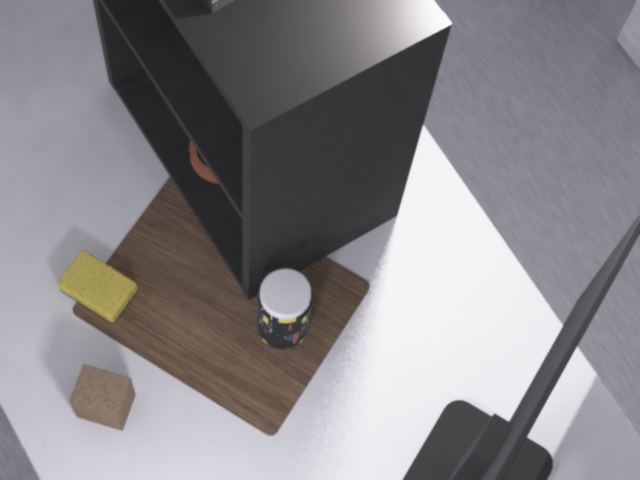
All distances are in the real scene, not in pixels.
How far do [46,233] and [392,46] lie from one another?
0.698 meters

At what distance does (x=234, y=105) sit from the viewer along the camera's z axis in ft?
4.440

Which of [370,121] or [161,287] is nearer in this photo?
[370,121]

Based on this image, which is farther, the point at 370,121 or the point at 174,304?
the point at 174,304

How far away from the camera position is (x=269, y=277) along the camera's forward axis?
1.699 meters

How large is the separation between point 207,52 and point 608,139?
1.810m

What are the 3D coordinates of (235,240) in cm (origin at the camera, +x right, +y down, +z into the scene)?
(-12.2, 0.1, 185.2)

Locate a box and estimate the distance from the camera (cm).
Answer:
(102, 397), 168.5 cm

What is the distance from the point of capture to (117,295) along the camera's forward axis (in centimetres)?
179.4

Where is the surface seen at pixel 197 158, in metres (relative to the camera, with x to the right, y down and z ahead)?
(-0.179, -0.119, 1.871)

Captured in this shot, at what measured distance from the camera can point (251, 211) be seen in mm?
1543

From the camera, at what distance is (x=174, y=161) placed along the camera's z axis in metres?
1.894

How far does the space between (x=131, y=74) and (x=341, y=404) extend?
1.957 feet

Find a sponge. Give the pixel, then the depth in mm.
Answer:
(97, 286), 1797 mm

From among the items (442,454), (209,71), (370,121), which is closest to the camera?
(209,71)

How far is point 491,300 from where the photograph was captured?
6.100ft

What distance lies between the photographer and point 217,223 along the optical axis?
186.0 cm

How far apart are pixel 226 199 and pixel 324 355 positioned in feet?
0.895

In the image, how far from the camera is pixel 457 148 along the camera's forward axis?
2.969 m
